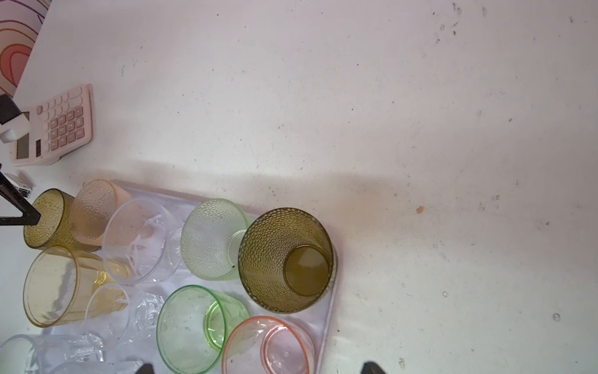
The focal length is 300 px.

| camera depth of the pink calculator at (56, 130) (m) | 0.460 |
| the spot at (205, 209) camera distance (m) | 0.282 |
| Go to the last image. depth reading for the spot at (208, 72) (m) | 0.443 |
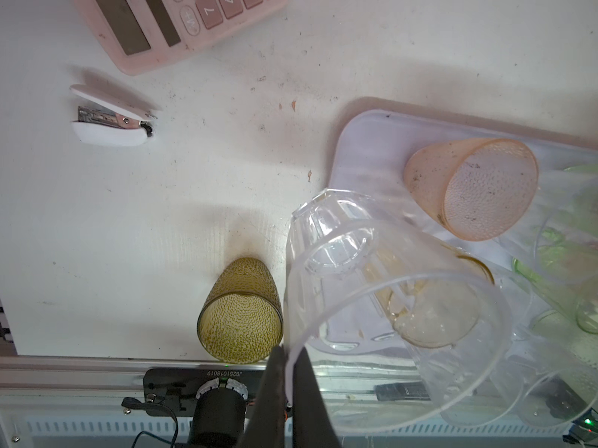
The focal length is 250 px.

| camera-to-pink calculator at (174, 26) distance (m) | 0.179 |
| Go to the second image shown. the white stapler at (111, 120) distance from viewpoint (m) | 0.197 |
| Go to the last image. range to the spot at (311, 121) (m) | 0.236 |
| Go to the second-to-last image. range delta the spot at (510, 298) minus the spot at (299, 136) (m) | -0.096 |
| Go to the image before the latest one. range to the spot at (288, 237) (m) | 0.290 |
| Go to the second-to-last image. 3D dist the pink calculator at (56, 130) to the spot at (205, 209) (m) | 0.387 |
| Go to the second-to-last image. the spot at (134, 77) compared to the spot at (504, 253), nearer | spot at (504, 253) |
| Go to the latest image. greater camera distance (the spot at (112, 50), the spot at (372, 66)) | spot at (372, 66) |
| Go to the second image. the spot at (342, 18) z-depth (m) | 0.212 |
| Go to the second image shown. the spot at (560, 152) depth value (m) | 0.274 |
